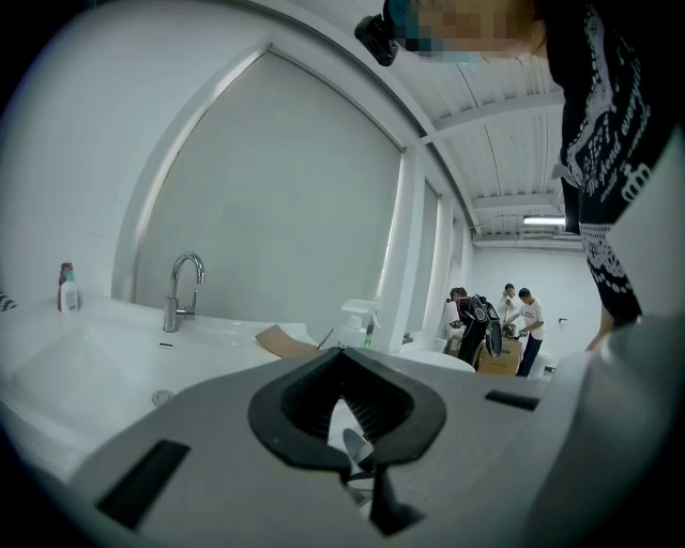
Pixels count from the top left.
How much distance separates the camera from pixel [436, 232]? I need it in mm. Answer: 2091 millimeters
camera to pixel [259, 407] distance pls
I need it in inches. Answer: 1.6 inches
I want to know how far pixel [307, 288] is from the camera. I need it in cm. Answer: 92.3 centimeters
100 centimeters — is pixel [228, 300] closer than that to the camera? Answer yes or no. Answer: yes
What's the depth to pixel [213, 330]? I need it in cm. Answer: 46.5 centimeters
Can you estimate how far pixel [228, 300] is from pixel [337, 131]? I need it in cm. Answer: 129.9 centimeters
